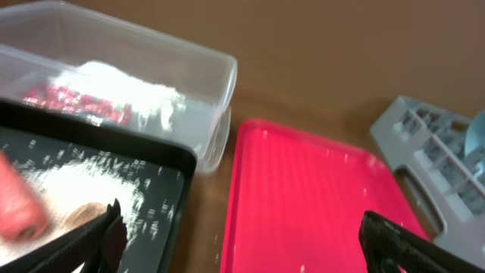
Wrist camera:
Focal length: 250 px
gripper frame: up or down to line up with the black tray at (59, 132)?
down

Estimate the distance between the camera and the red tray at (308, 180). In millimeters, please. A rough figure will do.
394

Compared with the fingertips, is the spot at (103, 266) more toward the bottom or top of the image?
Bottom.

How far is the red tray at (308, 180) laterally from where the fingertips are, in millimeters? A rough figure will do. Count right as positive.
106

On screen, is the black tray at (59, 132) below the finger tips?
No.

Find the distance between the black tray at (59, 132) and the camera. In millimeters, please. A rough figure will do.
302

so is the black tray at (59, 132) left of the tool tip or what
Yes.

